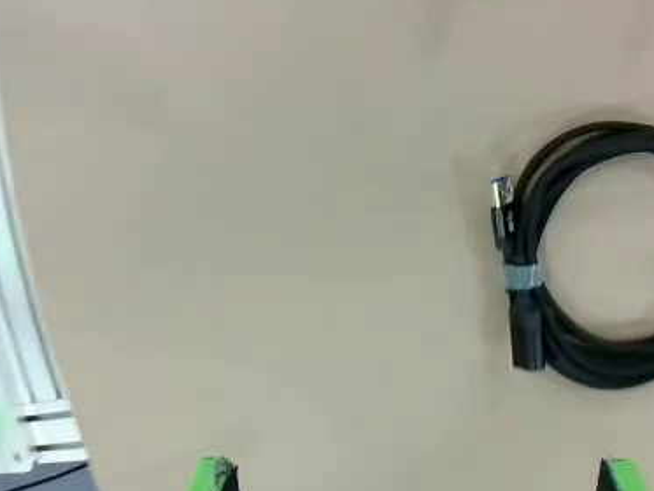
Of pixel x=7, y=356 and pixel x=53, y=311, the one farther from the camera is pixel x=7, y=356.
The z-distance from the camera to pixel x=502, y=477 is 0.32 metres.
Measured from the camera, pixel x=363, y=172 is 0.30 metres away.
